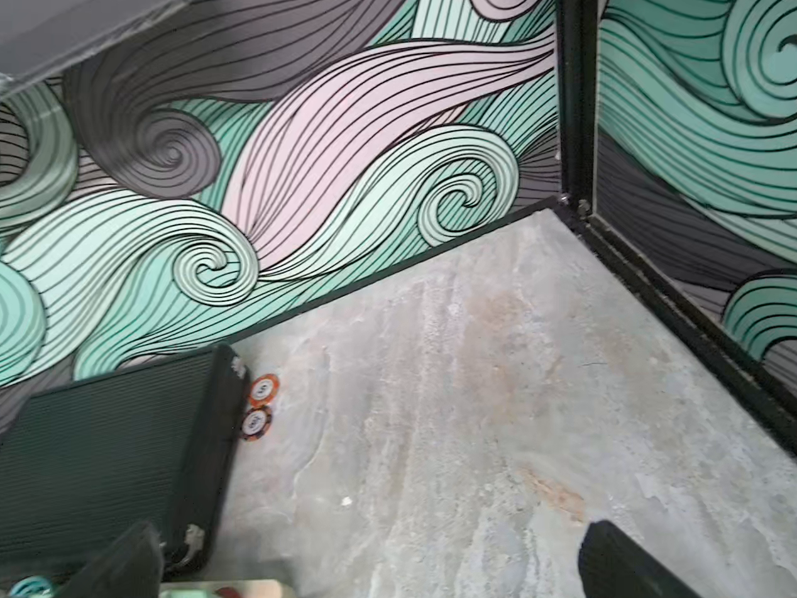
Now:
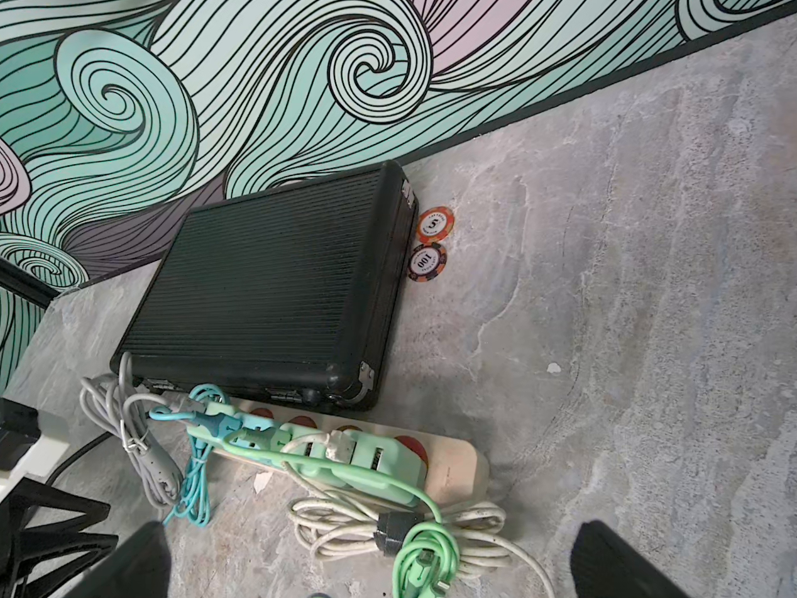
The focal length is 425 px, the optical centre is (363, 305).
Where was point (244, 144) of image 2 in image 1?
[94, 329]
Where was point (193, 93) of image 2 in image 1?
[43, 291]
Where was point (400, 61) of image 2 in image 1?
[233, 262]
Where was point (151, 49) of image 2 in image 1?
[2, 259]
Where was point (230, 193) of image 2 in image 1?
[78, 373]
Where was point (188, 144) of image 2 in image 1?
[35, 333]
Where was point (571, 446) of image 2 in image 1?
[356, 565]
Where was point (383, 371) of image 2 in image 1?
[214, 530]
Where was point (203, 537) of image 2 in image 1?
out of view
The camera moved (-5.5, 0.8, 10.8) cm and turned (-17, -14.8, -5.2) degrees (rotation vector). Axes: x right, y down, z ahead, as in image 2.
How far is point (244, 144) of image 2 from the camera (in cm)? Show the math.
Match in image 1: (94, 329)
Lens distortion: small, but non-square pixels can throw off triangulation
Depth ≈ 52.2 cm
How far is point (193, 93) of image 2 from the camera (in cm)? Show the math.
Match in image 1: (43, 291)
Lens distortion: small, but non-square pixels can throw off triangulation
Depth ≈ 47.8 cm
